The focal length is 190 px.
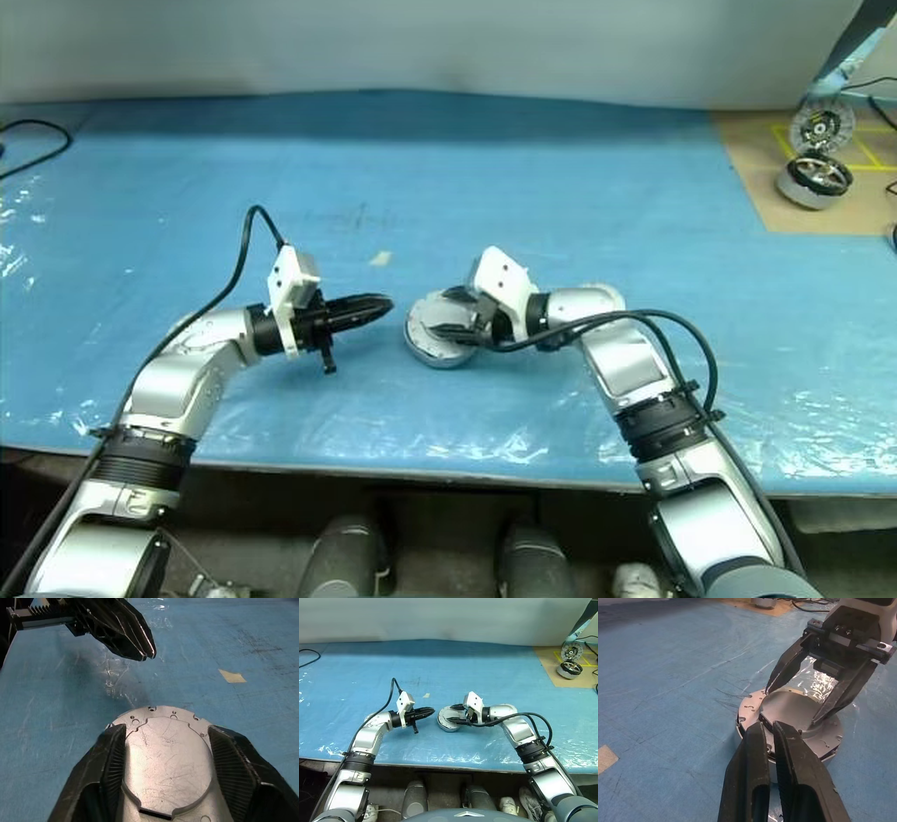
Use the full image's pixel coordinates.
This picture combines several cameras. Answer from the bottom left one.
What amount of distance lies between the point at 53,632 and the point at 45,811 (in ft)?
0.84

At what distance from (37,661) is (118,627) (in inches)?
7.12

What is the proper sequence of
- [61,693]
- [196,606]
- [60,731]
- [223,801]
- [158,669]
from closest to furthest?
1. [223,801]
2. [60,731]
3. [61,693]
4. [158,669]
5. [196,606]

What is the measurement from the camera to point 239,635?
300 mm

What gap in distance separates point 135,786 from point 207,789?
0.04 meters

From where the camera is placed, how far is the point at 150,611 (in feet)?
1.14

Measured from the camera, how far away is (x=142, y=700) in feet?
0.65

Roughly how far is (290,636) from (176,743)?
12.98 inches

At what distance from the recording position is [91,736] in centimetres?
17.1

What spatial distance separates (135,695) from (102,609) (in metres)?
0.10

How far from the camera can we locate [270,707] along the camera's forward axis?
7.90 inches

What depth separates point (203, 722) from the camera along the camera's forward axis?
12.5 centimetres

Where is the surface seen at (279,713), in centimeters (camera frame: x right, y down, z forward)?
(13.9, 0.2, 19.5)

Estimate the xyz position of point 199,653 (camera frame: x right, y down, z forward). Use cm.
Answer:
(7.1, -8.4, 26.2)

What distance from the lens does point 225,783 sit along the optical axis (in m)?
0.08

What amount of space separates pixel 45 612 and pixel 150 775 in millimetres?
137

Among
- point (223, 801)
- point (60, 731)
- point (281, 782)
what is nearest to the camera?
point (281, 782)

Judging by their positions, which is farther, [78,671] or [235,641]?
[235,641]

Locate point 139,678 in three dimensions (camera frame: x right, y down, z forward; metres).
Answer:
(-0.012, -0.040, 0.221)

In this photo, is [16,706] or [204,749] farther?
[16,706]

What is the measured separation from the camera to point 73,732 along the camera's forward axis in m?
0.17

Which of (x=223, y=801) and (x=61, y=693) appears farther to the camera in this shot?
(x=61, y=693)

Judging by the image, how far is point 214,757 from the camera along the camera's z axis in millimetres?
97
